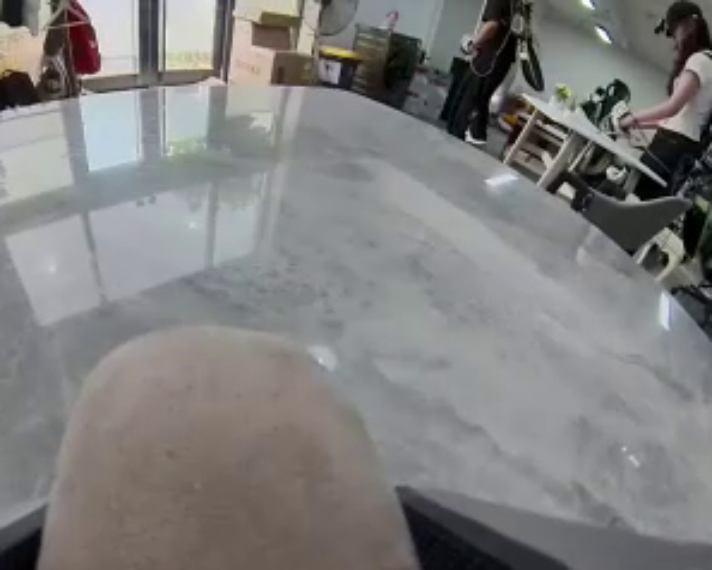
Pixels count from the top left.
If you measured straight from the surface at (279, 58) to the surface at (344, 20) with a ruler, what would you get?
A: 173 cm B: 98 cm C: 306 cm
B
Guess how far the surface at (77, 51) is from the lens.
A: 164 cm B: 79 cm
A
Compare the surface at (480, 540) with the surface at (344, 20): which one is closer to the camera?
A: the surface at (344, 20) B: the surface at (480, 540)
B
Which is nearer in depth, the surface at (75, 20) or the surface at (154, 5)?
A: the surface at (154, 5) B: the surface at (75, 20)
B
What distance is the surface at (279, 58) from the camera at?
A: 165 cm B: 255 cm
B
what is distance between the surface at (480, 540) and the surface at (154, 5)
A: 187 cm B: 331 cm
B
